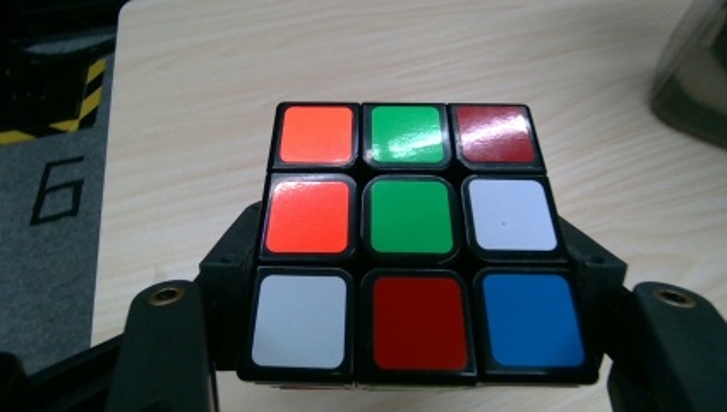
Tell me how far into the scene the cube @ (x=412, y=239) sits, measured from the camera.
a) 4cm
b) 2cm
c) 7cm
c
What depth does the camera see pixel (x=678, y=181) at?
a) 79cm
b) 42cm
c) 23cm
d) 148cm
c
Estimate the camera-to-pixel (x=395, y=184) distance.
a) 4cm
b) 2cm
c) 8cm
c
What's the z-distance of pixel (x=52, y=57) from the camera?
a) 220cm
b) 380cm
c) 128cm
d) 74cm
c
